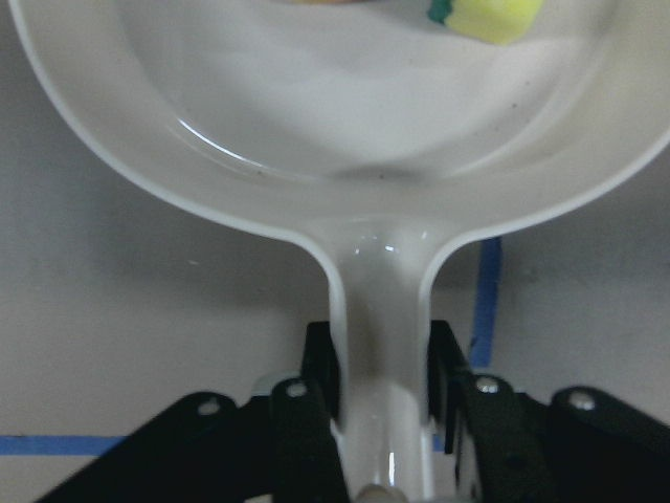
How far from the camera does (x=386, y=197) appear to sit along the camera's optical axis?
0.178 m

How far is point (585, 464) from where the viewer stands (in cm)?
9.9

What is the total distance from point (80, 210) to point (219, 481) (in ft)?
0.487

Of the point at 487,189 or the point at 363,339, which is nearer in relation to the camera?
the point at 363,339

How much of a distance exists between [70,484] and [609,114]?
0.612ft

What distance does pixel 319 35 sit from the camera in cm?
18.6

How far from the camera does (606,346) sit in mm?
226

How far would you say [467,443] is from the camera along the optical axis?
94mm

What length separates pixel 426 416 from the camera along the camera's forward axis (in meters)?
0.138

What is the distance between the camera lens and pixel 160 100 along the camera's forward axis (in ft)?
0.591

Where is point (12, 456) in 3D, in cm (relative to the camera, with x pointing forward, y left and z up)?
(20.7, 14.1, -8.9)

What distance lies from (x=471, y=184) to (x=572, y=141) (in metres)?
0.038

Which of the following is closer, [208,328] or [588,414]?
[588,414]

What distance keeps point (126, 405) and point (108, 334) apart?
3.1 cm

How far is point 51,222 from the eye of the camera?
7.91 inches

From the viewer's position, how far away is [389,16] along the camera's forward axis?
0.186 metres

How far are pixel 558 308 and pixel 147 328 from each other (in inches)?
7.21

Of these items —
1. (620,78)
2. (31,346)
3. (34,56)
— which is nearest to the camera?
(34,56)

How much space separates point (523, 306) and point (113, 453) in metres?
0.183

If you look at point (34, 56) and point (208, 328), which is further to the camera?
point (208, 328)

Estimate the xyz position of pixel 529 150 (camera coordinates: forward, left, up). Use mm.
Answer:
(183, -72, 38)

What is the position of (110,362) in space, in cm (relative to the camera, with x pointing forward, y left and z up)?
(20.5, 9.7, -4.7)

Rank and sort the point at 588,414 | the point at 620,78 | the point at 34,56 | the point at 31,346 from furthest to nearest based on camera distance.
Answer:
1. the point at 31,346
2. the point at 620,78
3. the point at 34,56
4. the point at 588,414
